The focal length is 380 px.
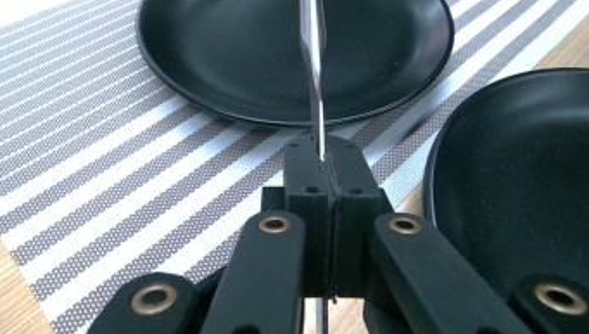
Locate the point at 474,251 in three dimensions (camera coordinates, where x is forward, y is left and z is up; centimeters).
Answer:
(17.1, -8.2, -3.9)

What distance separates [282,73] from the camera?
24.6 cm

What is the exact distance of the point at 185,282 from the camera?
6.4cm

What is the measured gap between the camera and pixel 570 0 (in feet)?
1.049

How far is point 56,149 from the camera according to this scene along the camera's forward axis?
21.7cm

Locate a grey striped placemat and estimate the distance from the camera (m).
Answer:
(73, 139), 0.222 m

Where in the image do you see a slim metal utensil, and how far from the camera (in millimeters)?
(313, 61), 112 millimeters

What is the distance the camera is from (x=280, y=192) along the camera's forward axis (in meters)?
0.098

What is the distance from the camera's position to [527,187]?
19.4cm

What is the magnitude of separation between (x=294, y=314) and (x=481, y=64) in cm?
26.9

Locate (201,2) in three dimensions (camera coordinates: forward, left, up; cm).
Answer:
(28.3, 7.1, 12.4)

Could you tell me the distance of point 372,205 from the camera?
0.277 ft

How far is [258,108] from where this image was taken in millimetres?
214

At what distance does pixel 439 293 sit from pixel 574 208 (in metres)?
0.176

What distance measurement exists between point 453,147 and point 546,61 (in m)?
0.152

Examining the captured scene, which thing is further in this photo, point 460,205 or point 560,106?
point 560,106

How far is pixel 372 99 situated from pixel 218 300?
185 mm

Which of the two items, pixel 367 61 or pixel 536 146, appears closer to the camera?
pixel 536 146

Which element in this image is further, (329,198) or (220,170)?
(220,170)

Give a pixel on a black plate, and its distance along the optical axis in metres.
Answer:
(273, 35), 0.269 metres
